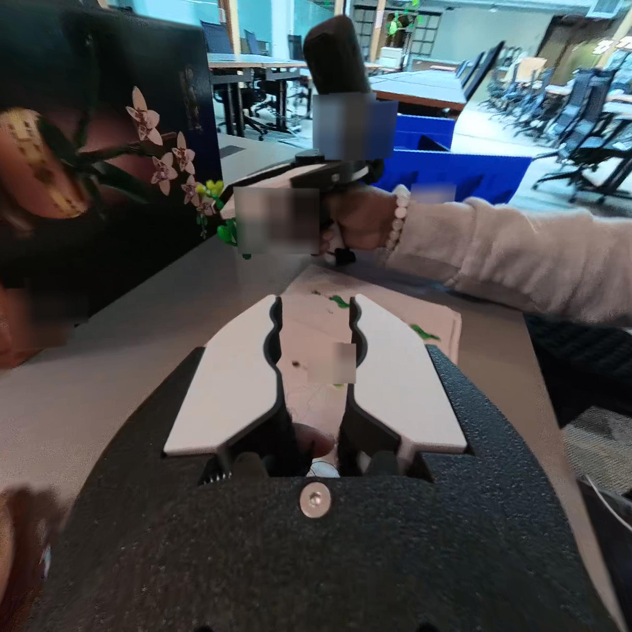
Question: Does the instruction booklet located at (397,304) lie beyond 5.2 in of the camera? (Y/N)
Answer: Y

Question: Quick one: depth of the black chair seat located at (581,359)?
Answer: About 12 in

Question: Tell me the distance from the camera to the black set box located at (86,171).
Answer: About 8 in

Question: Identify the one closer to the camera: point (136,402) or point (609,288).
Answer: Point (136,402)

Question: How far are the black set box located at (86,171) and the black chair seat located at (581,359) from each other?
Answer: About 20 in

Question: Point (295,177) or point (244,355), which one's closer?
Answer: Point (244,355)

